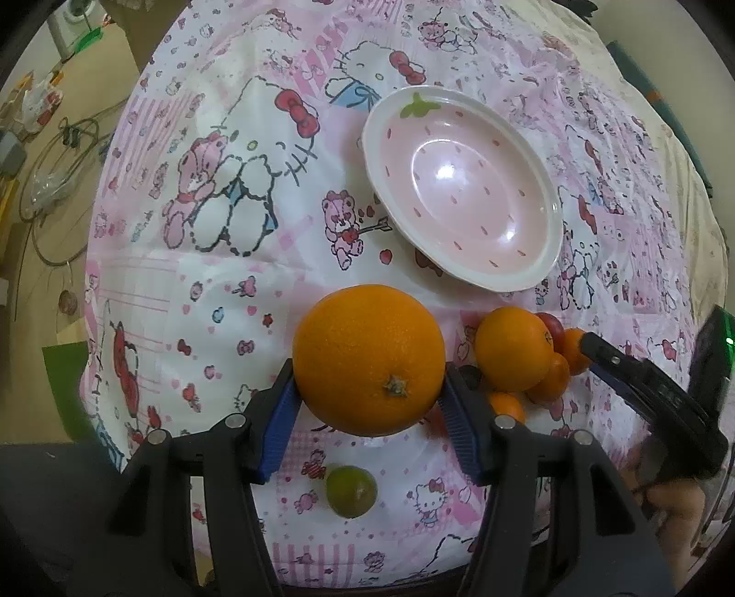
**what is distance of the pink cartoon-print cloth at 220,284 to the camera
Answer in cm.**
13.6 cm.

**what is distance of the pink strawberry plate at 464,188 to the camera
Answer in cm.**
22.3 cm.

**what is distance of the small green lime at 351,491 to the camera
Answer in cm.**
12.6 cm.

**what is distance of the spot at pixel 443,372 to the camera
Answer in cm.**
10.5 cm.

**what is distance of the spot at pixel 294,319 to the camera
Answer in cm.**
15.1 cm.

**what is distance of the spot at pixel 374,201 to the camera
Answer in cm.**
18.8 cm.

